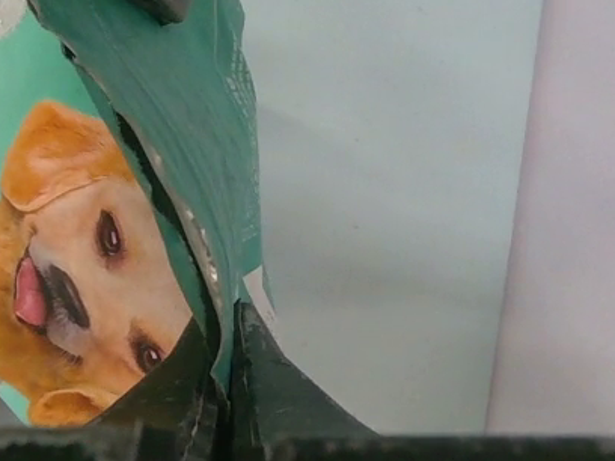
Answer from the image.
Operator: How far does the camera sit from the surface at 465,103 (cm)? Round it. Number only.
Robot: 67
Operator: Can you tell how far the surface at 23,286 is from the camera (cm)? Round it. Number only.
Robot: 20
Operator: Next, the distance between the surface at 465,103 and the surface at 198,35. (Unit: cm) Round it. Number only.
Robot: 56
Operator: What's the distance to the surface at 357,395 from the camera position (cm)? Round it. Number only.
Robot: 58
